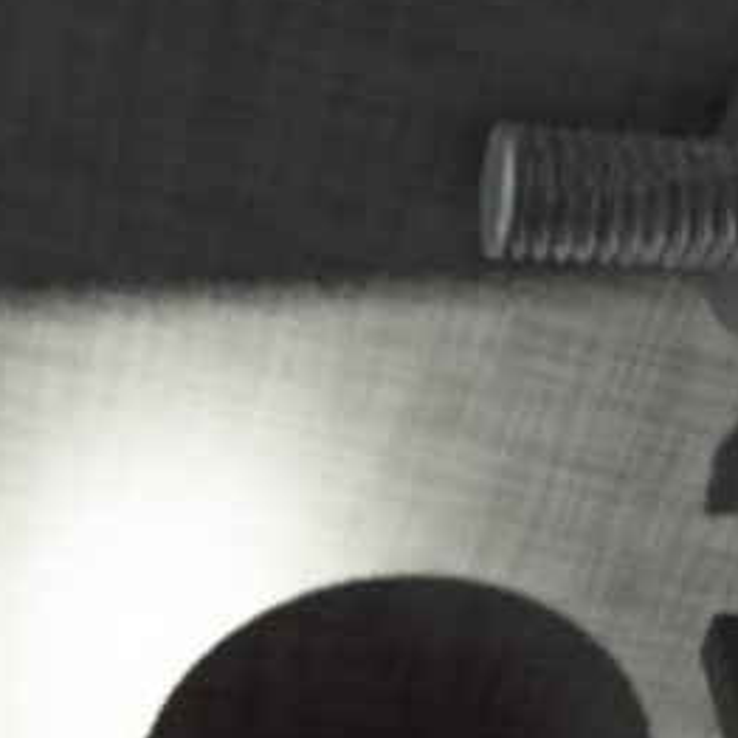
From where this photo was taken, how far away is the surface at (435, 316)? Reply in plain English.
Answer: 12.9 cm or so.
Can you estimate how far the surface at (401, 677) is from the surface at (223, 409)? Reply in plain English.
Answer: approx 5.2 cm
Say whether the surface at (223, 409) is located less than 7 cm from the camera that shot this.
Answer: No.
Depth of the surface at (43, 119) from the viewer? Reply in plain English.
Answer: 11.8 cm, roughly.
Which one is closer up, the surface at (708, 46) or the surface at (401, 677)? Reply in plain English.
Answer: The surface at (708, 46), it seems.
